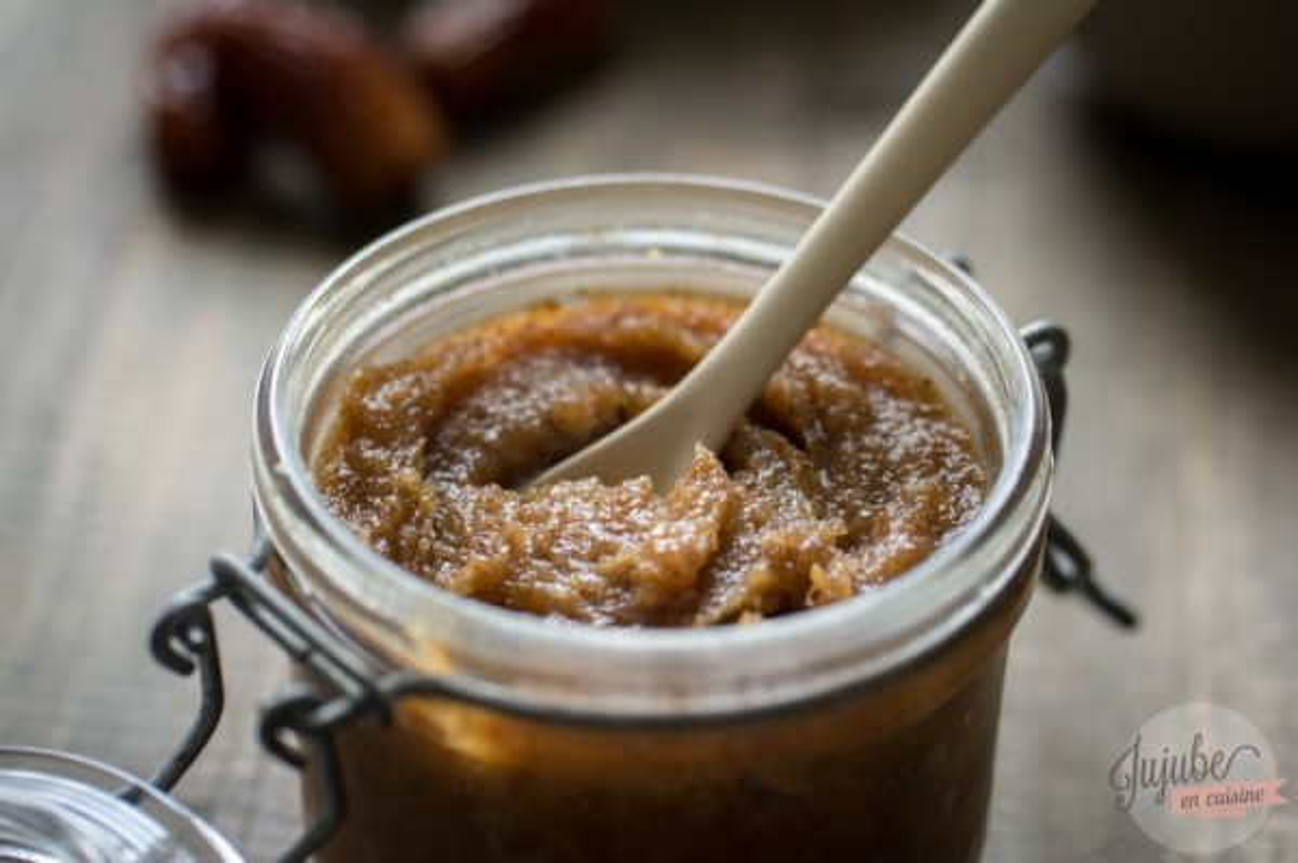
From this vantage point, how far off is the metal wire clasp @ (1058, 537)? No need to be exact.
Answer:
0.34 metres.
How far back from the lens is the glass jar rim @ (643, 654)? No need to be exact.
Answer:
0.27 metres.
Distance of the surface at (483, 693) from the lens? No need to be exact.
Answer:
0.28 metres.
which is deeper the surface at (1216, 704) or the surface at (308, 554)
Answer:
The surface at (1216, 704).
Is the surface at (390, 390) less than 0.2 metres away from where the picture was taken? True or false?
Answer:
False.
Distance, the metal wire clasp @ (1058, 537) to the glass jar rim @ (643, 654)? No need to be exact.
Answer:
0.09 metres.
